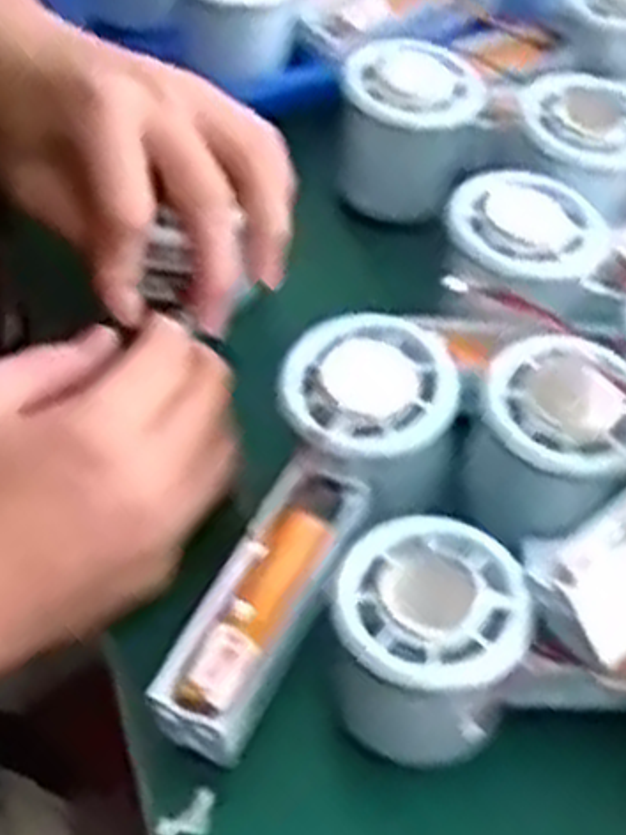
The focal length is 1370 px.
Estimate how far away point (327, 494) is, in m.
0.419
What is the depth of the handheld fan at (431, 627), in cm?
41.7
